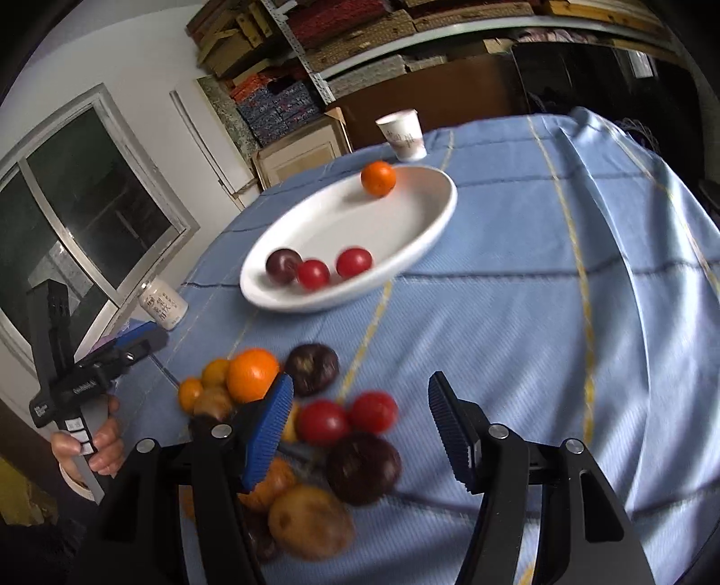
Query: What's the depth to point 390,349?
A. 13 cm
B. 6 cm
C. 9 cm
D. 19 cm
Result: D
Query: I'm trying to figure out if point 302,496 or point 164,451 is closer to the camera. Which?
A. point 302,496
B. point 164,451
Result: B
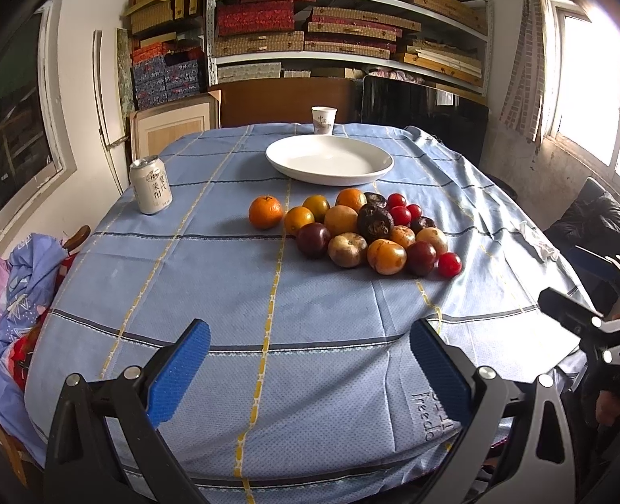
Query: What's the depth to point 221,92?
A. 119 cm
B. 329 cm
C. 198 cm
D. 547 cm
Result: A
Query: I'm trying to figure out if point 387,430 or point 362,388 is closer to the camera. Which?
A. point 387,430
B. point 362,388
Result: A
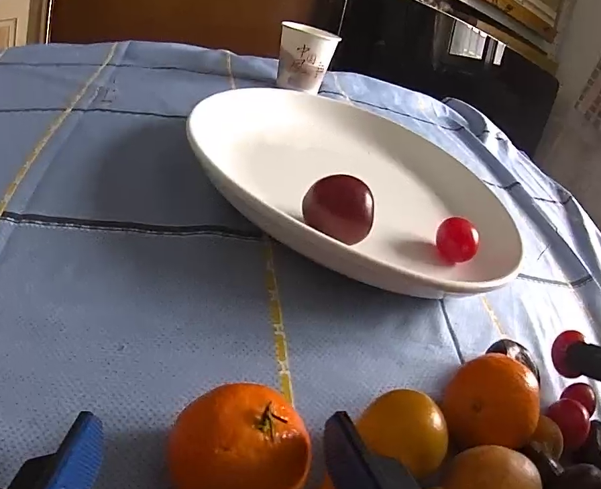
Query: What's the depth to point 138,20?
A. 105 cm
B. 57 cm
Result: A
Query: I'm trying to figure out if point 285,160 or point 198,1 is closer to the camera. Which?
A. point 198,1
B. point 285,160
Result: B
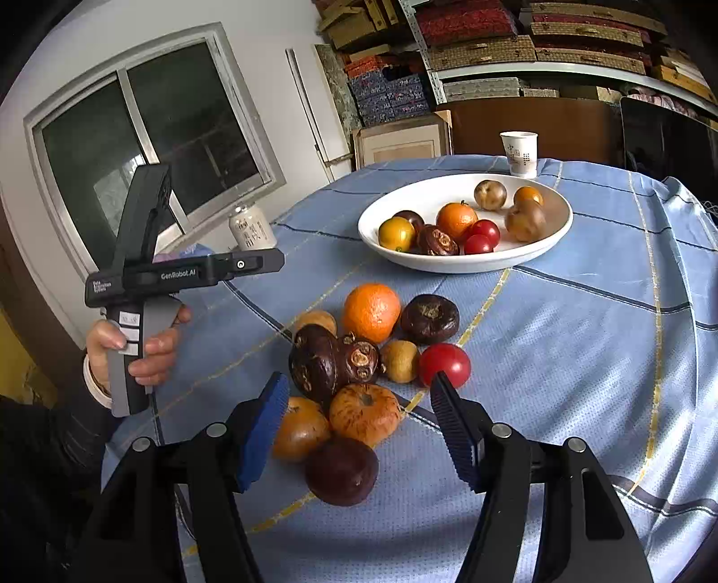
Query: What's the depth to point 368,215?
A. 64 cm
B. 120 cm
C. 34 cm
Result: C
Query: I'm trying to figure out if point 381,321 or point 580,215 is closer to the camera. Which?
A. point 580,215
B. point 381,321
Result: B
